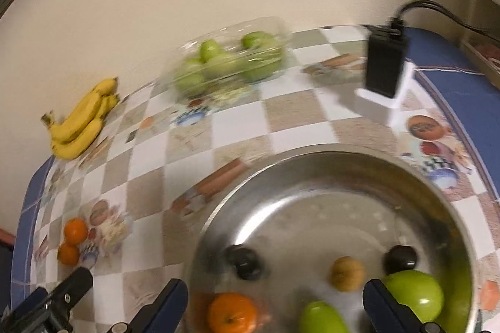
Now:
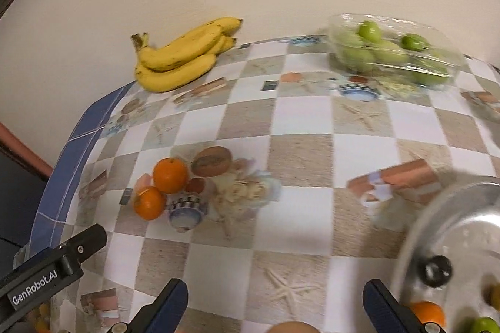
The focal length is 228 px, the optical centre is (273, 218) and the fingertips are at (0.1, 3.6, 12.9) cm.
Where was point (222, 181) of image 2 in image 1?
[104, 226]
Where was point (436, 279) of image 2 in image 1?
[238, 270]
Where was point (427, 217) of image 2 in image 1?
[213, 215]
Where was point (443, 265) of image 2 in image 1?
[239, 256]
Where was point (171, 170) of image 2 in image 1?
[74, 227]
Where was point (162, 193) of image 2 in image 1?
[74, 245]
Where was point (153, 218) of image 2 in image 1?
[75, 264]
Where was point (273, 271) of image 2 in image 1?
[133, 286]
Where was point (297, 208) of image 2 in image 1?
[142, 235]
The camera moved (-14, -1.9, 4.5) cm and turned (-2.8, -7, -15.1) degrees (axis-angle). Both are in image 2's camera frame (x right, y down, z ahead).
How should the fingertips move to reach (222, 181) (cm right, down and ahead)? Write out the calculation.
Same point in image 1: (104, 226)
Lens distortion: too large to triangulate
Depth ≈ 22.9 cm
Right of the camera ≈ -5.3 cm
Down from the camera ≈ -3.9 cm
Offset = (right, down, depth) - fingertips = (-5.3, -3.9, 22.9) - (0.1, 3.6, 12.9) = (-5.4, -7.5, 10.0) cm
If I closed now, would that point be between the fingertips? no
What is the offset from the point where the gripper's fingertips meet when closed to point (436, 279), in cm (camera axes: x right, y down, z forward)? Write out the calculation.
Same point in image 1: (238, 270)
Lens distortion: too large to triangulate
Depth ≈ 13.7 cm
Right of the camera ≈ 12.4 cm
Down from the camera ≈ 4.6 cm
Offset = (right, down, depth) - fingertips = (12.4, 4.6, 13.7) - (0.1, 3.6, 12.9) = (12.3, 1.0, 0.8) cm
If I closed now, would that point be between the fingertips? no
